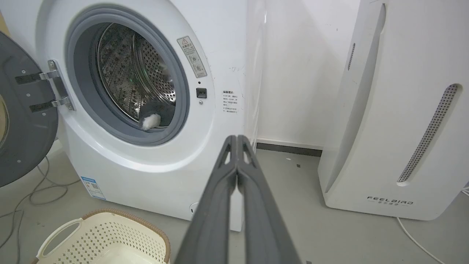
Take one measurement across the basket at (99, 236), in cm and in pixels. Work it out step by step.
Physical size ≈ 29.5 cm
Edges: (48, 236), (166, 236)
Size in pixels = 166 - 48 = 118 px
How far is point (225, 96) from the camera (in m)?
0.367
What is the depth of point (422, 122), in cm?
43.8
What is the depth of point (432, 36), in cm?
35.6
